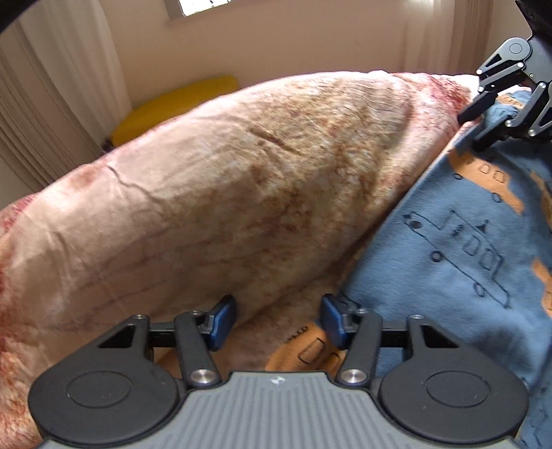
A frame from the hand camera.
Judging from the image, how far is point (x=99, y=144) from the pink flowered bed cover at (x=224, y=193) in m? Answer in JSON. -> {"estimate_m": 1.527}
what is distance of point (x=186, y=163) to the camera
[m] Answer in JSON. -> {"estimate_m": 0.136}
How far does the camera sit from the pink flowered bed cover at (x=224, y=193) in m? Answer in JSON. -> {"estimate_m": 0.133}
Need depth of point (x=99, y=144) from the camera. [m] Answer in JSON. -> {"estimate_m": 1.145}
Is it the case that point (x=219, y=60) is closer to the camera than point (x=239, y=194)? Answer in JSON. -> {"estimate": false}
